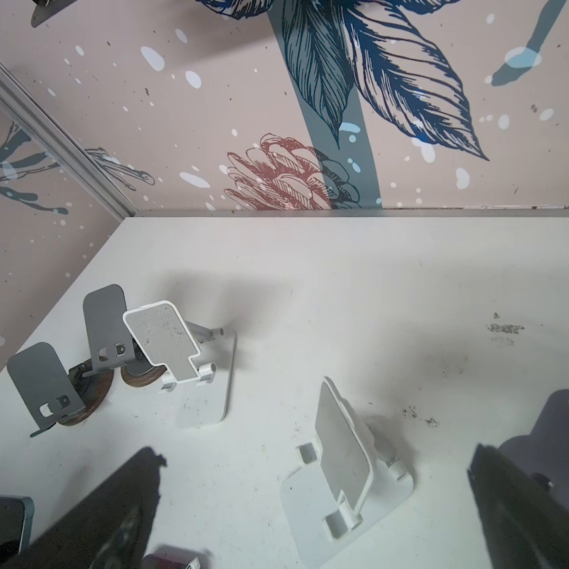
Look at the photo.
> Tell me how much farther the gripper must advance to line up with the white phone stand at (195, 350).
21.7 centimetres
> Which way, and how far, should the hand shift sideways to be centered on the white phone stand at (195, 350)?
left 13.6 centimetres
